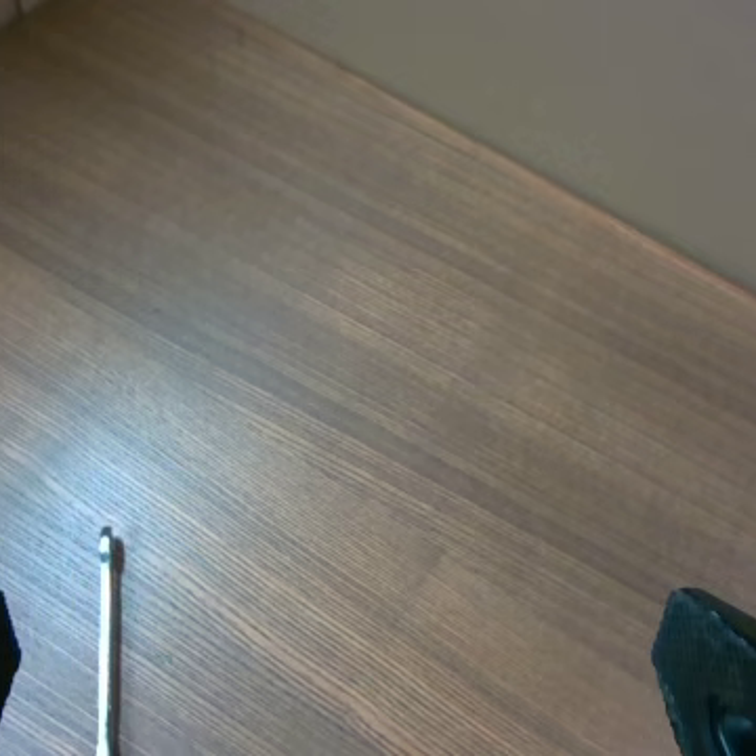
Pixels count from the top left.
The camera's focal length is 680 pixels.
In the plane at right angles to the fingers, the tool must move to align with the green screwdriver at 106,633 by 12 centimetres left and 19 centimetres down.
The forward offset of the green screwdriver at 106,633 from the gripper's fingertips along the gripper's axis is 17 centimetres.
